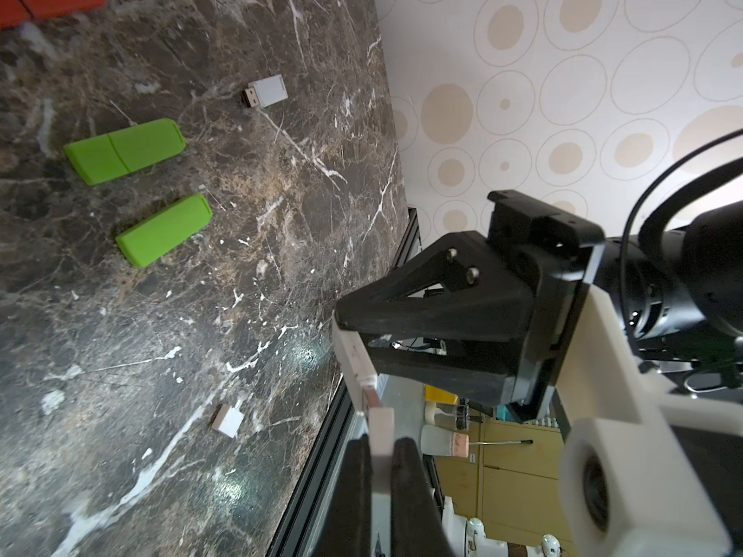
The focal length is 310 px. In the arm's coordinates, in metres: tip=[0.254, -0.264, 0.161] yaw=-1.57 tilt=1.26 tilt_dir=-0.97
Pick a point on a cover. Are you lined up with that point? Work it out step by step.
Cover: pixel (382, 430)
Where the gripper would land if it went straight down: (379, 455)
Offset right in the picture ≈ -0.002 m
Offset up in the picture ≈ 0.008 m
Picture right, in the arm's axes = (cos(yaw), sin(yaw)) = (cos(-1.57), sin(-1.57)) = (0.001, -1.000)
Picture up, in the arm's axes = (-sin(yaw), cos(yaw)) = (1.000, 0.001)
Move = offset right * picture right + offset up * picture up = -0.002 * (0.001, -1.000) + 0.008 * (1.000, 0.001) = (0.008, 0.002) m
New position = tip + move = (0.254, -0.264) + (0.008, 0.002) = (0.262, -0.262) m
Length of the move = sqrt(0.008^2 + 0.002^2) = 0.008 m
Lined up (within 0.02 m)? 0.008 < 0.02, so yes
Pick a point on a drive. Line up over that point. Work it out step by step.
Drive: pixel (354, 358)
Where the gripper would land if it went straight down: (379, 455)
Offset right in the picture ≈ 0.025 m, after correcting for the viewing angle (in raw pixels, the point is left of the landing spot)
Offset up in the picture ≈ 0.023 m
Picture right, in the arm's axes = (cos(yaw), sin(yaw)) = (cos(-1.57), sin(-1.57)) = (0.001, -1.000)
Picture up, in the arm's axes = (-sin(yaw), cos(yaw)) = (1.000, 0.001)
Move = offset right * picture right + offset up * picture up = 0.025 * (0.001, -1.000) + 0.023 * (1.000, 0.001) = (0.023, -0.025) m
New position = tip + move = (0.254, -0.264) + (0.023, -0.025) = (0.277, -0.289) m
Length of the move = sqrt(0.023^2 + (-0.025)^2) = 0.034 m
Lined up already (within 0.02 m)? 0.034 >= 0.02, so no
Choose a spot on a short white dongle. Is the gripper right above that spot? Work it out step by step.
Short white dongle: pixel (266, 91)
Where the gripper would land if it went straight down: (379, 455)
Offset right in the picture ≈ 0.102 m, after correcting for the viewing angle (in raw pixels, the point is left of the landing spot)
Offset up in the picture ≈ 0.213 m
Picture right, in the arm's axes = (cos(yaw), sin(yaw)) = (cos(-1.57), sin(-1.57)) = (0.001, -1.000)
Picture up, in the arm's axes = (-sin(yaw), cos(yaw)) = (1.000, 0.001)
Move = offset right * picture right + offset up * picture up = 0.102 * (0.001, -1.000) + 0.213 * (1.000, 0.001) = (0.213, -0.102) m
New position = tip + move = (0.254, -0.264) + (0.213, -0.102) = (0.467, -0.366) m
Length of the move = sqrt(0.213^2 + (-0.102)^2) = 0.236 m
Lined up (within 0.02 m)? 0.236 >= 0.02, so no
